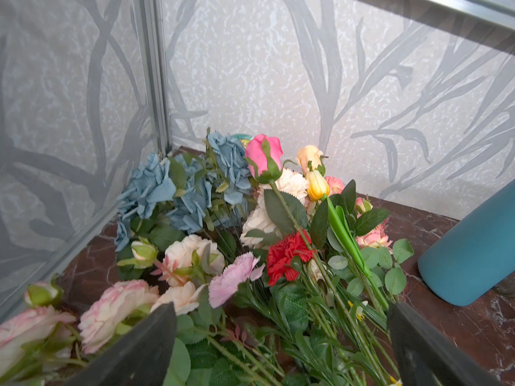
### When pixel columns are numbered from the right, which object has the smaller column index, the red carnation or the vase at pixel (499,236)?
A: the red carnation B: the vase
B

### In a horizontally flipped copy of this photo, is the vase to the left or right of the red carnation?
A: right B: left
B

